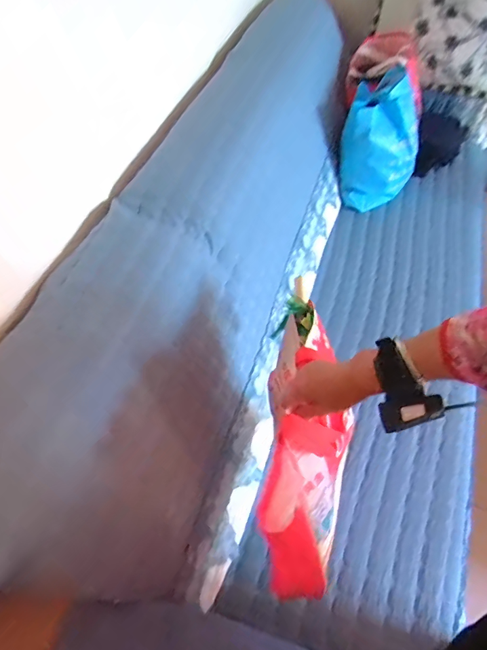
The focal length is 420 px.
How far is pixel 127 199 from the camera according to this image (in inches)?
31.79

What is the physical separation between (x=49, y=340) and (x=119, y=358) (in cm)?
10.3

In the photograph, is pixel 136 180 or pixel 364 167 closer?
pixel 136 180

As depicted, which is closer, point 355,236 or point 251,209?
point 251,209

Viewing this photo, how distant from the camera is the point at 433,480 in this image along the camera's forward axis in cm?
88.1

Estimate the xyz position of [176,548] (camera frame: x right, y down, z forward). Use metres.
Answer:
(-0.111, 0.372, 0.693)

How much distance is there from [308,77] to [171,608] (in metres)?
1.132

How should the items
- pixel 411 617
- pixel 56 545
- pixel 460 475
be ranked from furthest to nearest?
pixel 460 475, pixel 411 617, pixel 56 545

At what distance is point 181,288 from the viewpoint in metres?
0.704

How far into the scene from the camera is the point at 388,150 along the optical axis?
0.960 metres

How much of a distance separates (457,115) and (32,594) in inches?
48.58

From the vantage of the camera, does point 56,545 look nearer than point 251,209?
Yes

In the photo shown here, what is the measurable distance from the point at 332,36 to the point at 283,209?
51.7 cm

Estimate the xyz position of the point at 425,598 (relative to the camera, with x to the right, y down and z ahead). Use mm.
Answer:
(333, 500, 762)

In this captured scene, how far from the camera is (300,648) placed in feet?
2.240

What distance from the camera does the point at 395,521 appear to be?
0.831 meters

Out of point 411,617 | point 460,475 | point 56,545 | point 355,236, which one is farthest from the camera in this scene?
point 355,236

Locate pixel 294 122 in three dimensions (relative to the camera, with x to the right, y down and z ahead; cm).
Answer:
(11.6, -45.8, 94.2)

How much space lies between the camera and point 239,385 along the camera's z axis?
84.3 cm

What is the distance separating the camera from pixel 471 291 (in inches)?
38.63

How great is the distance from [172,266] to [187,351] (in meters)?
0.146

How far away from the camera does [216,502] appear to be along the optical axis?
0.786 m

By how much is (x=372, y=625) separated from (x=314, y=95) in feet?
3.758
